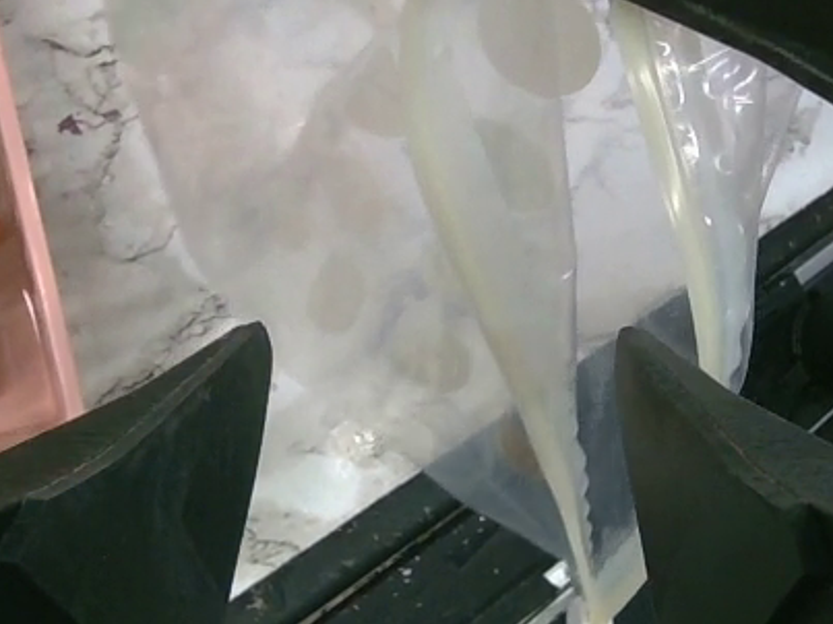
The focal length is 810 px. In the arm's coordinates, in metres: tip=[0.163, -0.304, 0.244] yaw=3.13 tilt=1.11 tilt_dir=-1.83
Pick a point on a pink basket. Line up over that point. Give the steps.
Pink basket: at (9, 315)
Spot straight below the gripper: (234, 373)
Error right in the image ≈ -0.088 m
Error up in the image ≈ 0.021 m
Image right, in the arm's axes = (cos(yaw), sin(yaw)) = (cos(3.13), sin(3.13)) = (-1.000, 0.012)
Image up, in the arm's axes = (-sin(yaw), cos(yaw)) = (-0.012, -1.000)
Move = error right × image right + error up × image up = -0.088 × (-1.000, 0.012) + 0.021 × (-0.012, -1.000) = (0.088, -0.022) m
Goal = tip + move = (0.163, -0.304) + (0.088, -0.022) = (0.251, -0.326) m
Distance to move = √(0.088² + (-0.022)²) = 0.091 m
Lined up already (within 0.02 m)? 0.091 ≥ 0.02, so no
